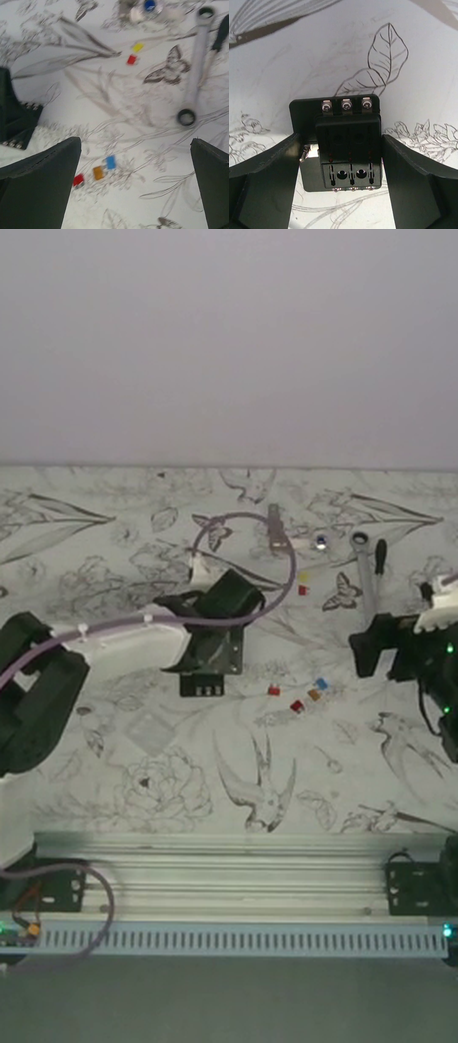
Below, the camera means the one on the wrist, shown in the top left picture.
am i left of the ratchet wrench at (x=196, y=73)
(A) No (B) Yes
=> (B) Yes
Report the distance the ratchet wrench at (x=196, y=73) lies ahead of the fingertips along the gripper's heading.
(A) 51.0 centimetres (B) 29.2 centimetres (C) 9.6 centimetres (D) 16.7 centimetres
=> (D) 16.7 centimetres
